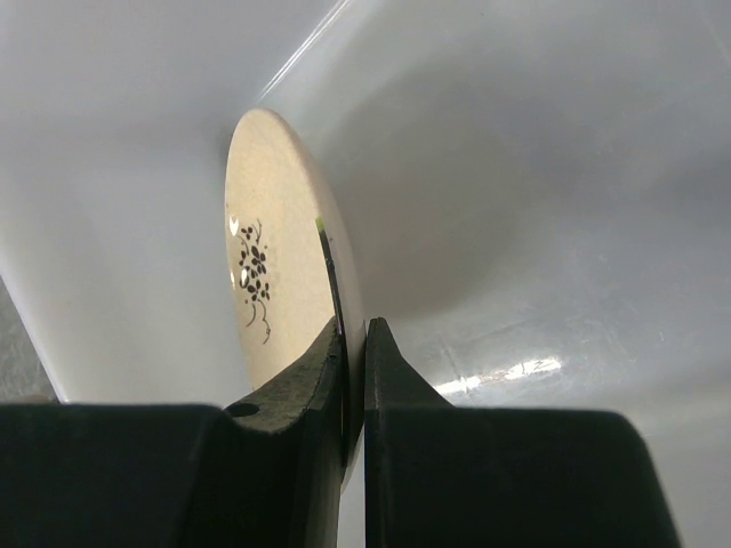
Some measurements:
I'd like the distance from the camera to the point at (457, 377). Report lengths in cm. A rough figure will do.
23 cm

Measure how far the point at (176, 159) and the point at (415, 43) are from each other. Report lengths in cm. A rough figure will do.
15 cm

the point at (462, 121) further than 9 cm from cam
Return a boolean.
True

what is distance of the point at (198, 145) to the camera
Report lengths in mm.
272 mm

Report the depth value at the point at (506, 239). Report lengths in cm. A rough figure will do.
20 cm

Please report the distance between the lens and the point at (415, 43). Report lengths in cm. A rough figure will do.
20 cm

